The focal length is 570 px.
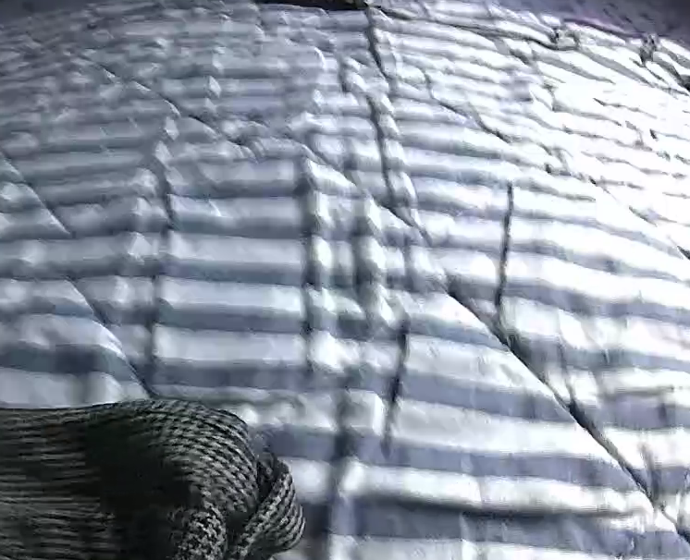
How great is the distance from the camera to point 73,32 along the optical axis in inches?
14.38

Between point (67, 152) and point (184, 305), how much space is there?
12.3 cm

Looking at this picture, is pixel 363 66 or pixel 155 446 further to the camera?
pixel 363 66

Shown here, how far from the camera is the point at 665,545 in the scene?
13.2cm

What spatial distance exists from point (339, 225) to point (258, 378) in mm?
69

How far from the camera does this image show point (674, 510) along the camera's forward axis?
0.456ft

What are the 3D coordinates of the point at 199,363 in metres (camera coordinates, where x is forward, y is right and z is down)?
(0.164, -0.043, 0.024)

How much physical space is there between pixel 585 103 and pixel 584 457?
0.216 meters

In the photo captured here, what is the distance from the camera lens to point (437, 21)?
0.354m

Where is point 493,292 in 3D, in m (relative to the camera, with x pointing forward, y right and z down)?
(0.188, 0.050, 0.002)

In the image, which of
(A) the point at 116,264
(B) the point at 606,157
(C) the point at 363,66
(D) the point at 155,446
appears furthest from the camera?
(C) the point at 363,66

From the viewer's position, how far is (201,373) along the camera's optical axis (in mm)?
161

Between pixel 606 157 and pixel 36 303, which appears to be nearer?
pixel 36 303

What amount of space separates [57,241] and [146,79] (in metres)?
0.132

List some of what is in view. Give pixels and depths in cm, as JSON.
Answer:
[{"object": "striped bed", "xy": [511, 389], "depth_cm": 16.3}]

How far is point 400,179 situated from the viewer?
22.6cm

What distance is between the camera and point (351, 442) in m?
0.148

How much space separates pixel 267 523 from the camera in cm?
11.3
